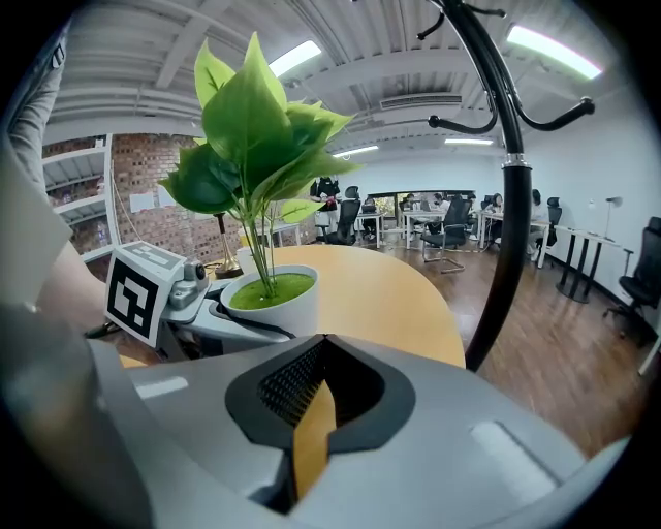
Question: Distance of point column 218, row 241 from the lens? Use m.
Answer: 2.16

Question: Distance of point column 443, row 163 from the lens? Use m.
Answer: 3.60

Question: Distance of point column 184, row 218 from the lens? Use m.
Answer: 1.67

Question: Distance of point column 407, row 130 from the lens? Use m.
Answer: 3.29

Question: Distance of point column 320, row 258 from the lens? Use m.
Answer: 0.58

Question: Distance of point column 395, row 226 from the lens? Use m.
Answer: 5.31

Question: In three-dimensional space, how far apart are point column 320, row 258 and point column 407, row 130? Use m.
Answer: 4.92

